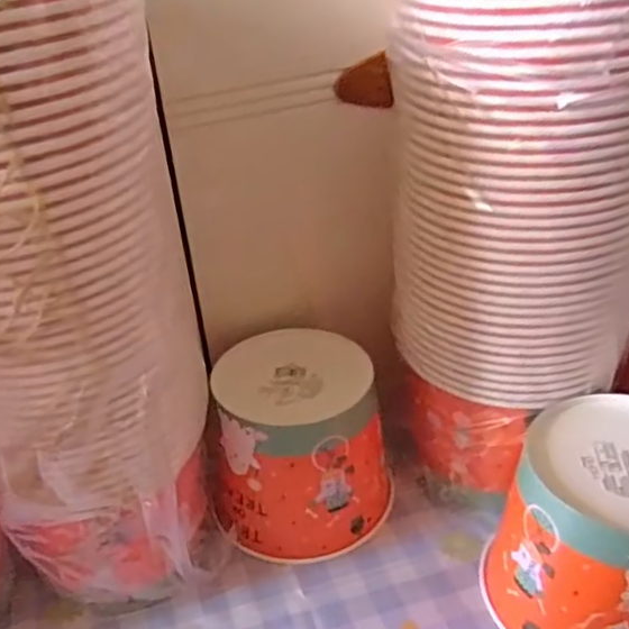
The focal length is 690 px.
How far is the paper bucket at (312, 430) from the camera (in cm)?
58.5
